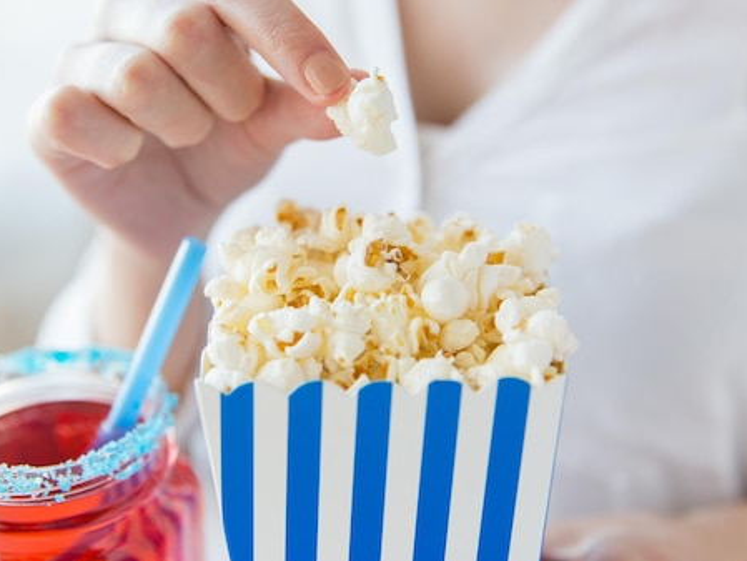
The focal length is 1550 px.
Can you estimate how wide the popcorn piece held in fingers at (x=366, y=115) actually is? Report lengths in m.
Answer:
It's about 0.021 meters across.
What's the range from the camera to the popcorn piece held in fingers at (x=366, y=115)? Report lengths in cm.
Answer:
43.9 centimeters from the camera.
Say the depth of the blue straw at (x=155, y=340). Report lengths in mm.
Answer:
About 463 millimeters.
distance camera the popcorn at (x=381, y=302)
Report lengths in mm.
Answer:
Maybe 410 millimeters.
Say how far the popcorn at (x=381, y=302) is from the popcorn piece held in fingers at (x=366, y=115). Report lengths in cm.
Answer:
Looks like 5.9 centimeters.
